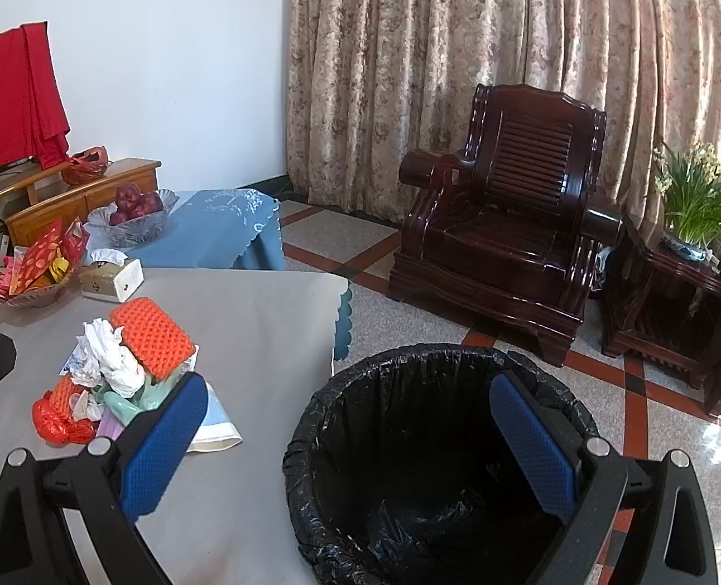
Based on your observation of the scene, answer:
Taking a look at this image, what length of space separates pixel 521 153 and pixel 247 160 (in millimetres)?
1861

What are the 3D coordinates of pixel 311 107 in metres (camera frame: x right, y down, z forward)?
(-0.324, -1.248, 2.061)

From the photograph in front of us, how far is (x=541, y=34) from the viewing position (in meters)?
1.172

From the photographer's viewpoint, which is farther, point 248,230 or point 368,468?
point 248,230

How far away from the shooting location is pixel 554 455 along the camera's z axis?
68mm

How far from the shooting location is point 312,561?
0.685ft

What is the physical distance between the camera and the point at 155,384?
1.068 ft

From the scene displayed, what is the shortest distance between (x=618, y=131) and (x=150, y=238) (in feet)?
6.513

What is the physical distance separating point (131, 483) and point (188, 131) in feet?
7.464

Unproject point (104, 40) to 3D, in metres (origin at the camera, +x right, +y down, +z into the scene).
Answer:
(-1.350, -1.327, 1.033)

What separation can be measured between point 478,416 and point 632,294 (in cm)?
109.8

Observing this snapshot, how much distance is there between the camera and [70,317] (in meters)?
0.464

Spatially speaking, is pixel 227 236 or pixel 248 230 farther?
pixel 248 230

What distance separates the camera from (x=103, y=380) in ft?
1.006

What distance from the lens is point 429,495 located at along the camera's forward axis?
0.428 metres

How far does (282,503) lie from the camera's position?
0.891ft

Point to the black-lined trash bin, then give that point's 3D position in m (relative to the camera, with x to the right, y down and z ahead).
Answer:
(437, 468), at (0.115, 0.259, 0.449)

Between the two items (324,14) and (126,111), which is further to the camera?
(324,14)
